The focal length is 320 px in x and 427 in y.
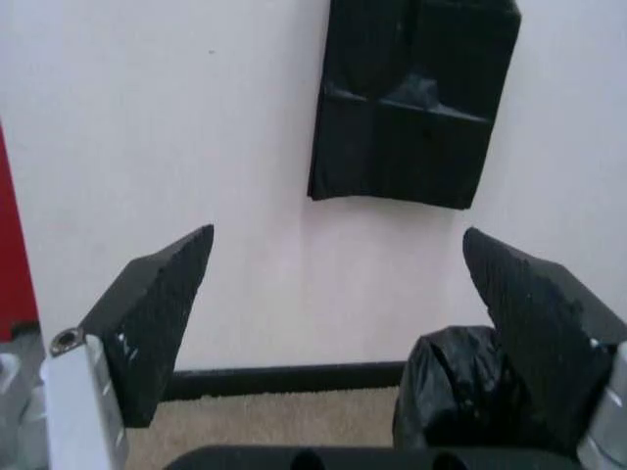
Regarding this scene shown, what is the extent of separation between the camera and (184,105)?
1.538 feet

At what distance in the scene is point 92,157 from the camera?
46.5cm

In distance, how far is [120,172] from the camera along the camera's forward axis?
48.0 cm

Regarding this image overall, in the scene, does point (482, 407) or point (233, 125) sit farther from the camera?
point (233, 125)

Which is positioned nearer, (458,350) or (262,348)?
(458,350)

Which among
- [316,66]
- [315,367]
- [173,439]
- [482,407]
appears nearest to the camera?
[482,407]

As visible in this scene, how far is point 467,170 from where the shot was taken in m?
0.55

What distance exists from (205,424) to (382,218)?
0.45 metres

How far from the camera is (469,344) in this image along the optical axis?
1.417 feet

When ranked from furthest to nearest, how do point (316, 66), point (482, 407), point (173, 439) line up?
point (173, 439) > point (316, 66) > point (482, 407)

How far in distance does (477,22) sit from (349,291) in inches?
16.06

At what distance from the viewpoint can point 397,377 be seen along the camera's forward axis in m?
0.75

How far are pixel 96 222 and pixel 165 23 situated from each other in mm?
256

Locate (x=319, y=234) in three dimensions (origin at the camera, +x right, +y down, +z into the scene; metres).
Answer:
(0.013, -0.002, 0.589)

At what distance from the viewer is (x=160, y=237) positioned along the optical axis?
526 mm

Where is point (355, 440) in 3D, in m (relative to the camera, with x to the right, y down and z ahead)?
(0.084, 0.305, 0.627)

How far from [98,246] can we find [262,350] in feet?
1.07

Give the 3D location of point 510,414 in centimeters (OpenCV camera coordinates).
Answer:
(27.2, 18.5, 43.2)

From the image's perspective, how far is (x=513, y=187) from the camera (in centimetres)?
64.1

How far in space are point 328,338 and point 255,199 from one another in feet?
0.93

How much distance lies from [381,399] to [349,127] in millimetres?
480

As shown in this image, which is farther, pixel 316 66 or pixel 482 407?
pixel 316 66

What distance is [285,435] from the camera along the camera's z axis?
24.22 inches
